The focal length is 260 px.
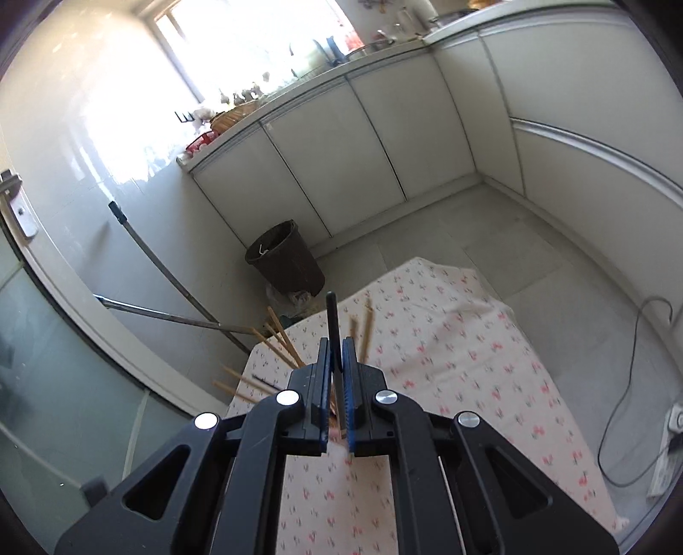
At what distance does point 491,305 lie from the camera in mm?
408

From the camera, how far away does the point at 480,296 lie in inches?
18.98

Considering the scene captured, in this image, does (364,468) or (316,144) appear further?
(316,144)

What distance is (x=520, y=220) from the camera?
845 mm

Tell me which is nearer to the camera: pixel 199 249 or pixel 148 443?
pixel 148 443

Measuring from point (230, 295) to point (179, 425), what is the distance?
2.064ft

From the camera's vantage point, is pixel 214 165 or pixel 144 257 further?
pixel 214 165

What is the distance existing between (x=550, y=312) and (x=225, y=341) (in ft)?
3.409

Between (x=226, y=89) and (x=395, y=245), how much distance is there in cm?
144.4

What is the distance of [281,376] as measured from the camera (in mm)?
520

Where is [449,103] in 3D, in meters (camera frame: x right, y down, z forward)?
(0.500, -0.791, 0.890)

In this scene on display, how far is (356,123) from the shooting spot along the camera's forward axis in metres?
0.951

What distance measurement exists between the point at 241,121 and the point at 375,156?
1.953 feet

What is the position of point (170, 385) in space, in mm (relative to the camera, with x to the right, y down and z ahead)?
(-358, 223, 451)

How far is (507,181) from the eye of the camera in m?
0.861

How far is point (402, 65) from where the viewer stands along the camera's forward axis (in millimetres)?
790

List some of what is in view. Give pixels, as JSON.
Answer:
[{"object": "black chopstick", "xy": [332, 316]}, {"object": "cable", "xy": [630, 377]}, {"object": "wooden chopsticks", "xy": [282, 337]}]

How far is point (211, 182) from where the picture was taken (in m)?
1.048
